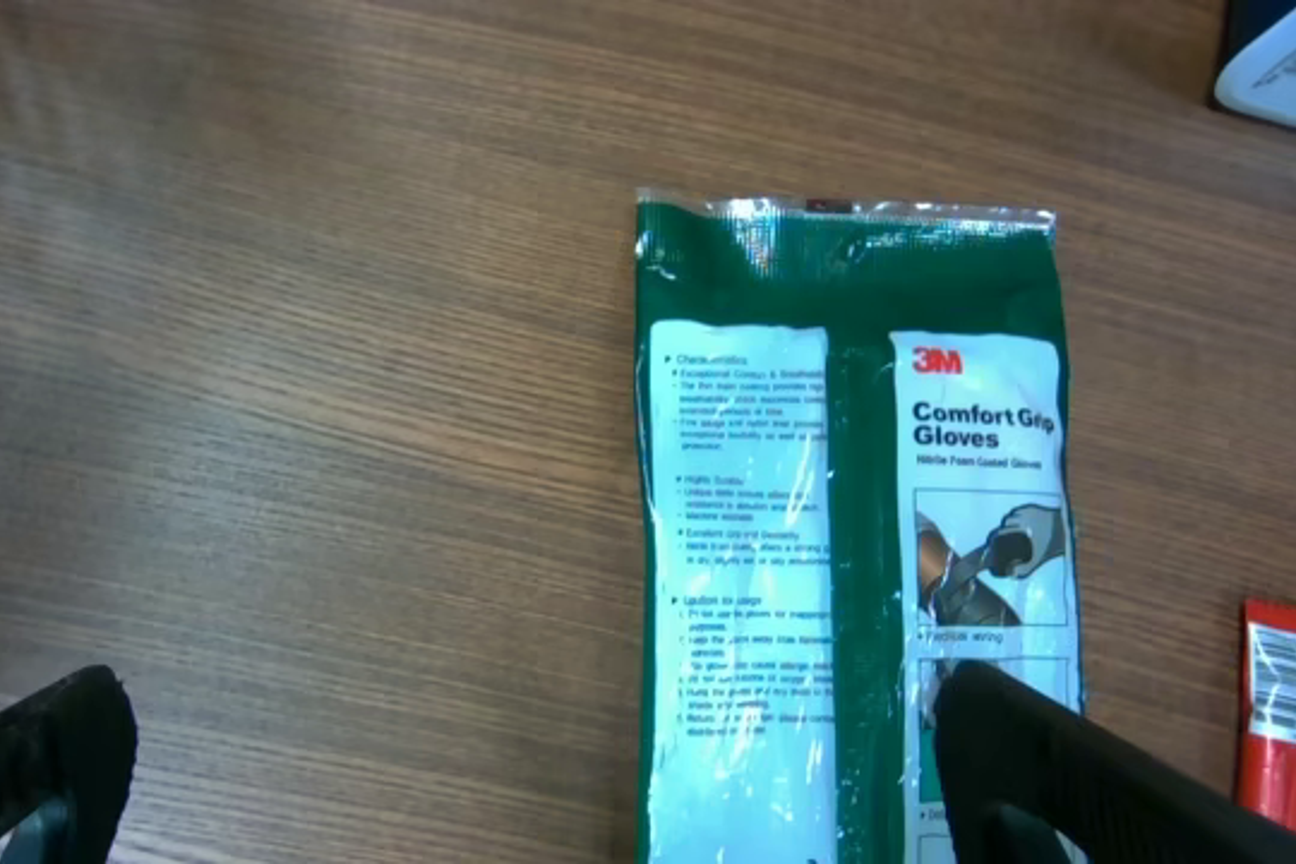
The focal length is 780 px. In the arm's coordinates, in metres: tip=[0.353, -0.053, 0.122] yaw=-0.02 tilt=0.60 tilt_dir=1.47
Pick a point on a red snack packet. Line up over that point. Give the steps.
Red snack packet: pixel (1270, 776)
Where the gripper would land: (510, 615)
Error right in the image ~ 0.225 m
Error up in the image ~ -0.045 m
Image right, in the arm's axes = (cos(yaw), sin(yaw)) = (cos(-0.02), sin(-0.02)) = (1.000, -0.020)
Image up, in the arm's axes = (-sin(yaw), cos(yaw)) = (0.020, 1.000)
Move = error right * image right + error up * image up = 0.225 * (1.000, -0.020) + (-0.045) * (0.020, 1.000) = (0.224, -0.050) m
Target = tip + move = (0.353, -0.053) + (0.224, -0.050) = (0.577, -0.103) m
Length of the move = sqrt(0.224**2 + (-0.050)**2) = 0.230 m
Lined up already (within 0.02 m)? 0.230 >= 0.02, so no
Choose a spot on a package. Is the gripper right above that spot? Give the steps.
Package: pixel (850, 363)
Where the gripper would land: (510, 615)
Error right in the image ~ 0.100 m
Error up in the image ~ 0.075 m
Image right, in the arm's axes = (cos(yaw), sin(yaw)) = (cos(-0.02), sin(-0.02)) = (1.000, -0.020)
Image up, in the arm's axes = (-sin(yaw), cos(yaw)) = (0.020, 1.000)
Move = error right * image right + error up * image up = 0.100 * (1.000, -0.020) + 0.075 * (0.020, 1.000) = (0.102, 0.073) m
Target = tip + move = (0.353, -0.053) + (0.102, 0.073) = (0.455, 0.020) m
Length of the move = sqrt(0.102**2 + 0.073**2) = 0.125 m
Lined up (within 0.02 m)? 0.125 >= 0.02, so no
